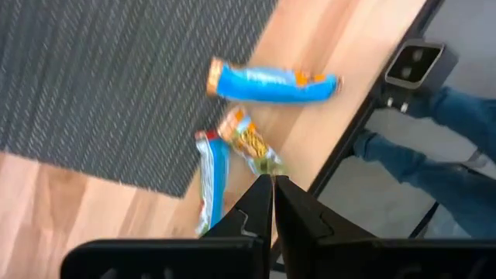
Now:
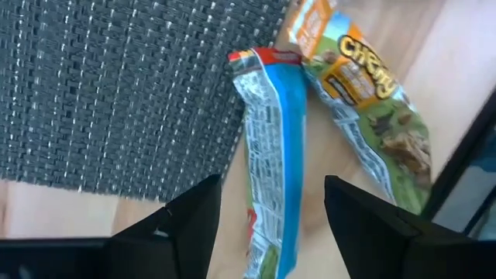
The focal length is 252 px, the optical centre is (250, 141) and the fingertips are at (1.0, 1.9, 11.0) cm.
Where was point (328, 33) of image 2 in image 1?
[238, 128]
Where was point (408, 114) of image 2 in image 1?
[274, 164]
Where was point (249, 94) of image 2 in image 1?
[201, 152]
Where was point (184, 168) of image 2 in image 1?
[170, 176]
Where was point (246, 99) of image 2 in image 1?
[200, 152]
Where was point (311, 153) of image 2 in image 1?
[234, 176]
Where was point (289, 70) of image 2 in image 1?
[219, 142]
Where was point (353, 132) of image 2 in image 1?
[253, 168]
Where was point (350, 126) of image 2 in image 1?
[251, 165]
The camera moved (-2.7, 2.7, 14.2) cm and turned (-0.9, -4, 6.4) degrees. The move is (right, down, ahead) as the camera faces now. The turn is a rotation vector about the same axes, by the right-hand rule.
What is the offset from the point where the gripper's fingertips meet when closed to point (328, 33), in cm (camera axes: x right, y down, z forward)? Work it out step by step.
Same point in image 1: (238, 128)
Lens distortion: small
Corrected for the turn = (238, 128) rotated by (0.9, 4, -6.4) degrees = (254, 124)
Parallax in y = 124 - 33 = 91 px
Pixels from centre = 124 - 141 = -17 px
Depth = (focal length × move down - pixels from centre × move ahead) / parallax = (252 × 2.7 - (-17) × 14.2) / 91 = (680.4 - (-241.4)) / 91 = 921.8 / 91 = 10.1 cm
Right of the camera = (x - centre x) × depth / focal length = (328 - 250) × 10.1 / 252 = 3.1 cm
Down from the camera = (y - centre y) × depth / focal length = (33 - 141) × 10.1 / 252 = -4.3 cm
From the fingertips = (right, down, depth) - fingertips = (3.1, -4.3, 10.1) - (1.0, 1.9, 11.0) = (2.1, -6.2, -0.9) cm
Would the fingertips close on that exact spot? no
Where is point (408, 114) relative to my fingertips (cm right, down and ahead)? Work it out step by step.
Same point in image 1: (274, 164)
Lens distortion: small
Corrected for the turn = (274, 164) rotated by (0.9, 4, -6.4) degrees = (294, 156)
Parallax in x = 294 - 408 = -114 px
Pixels from centre = 294 - 250 = 44 px
Depth = (focal length × move right - pixels from centre × move ahead) / parallax = (252 × (-2.7) - 44 × 14.2) / (-114) = (-680.4 - 624.8) / (-114) = -1305.2 / (-114) = 11.4 cm
Right of the camera ≈ 7.3 cm
Down from the camera ≈ -1.3 cm
From the fingertips = (right, down, depth) - fingertips = (7.3, -1.3, 11.4) - (1.0, 1.9, 11.0) = (6.3, -3.2, 0.4) cm
Would the fingertips close on that exact spot? no
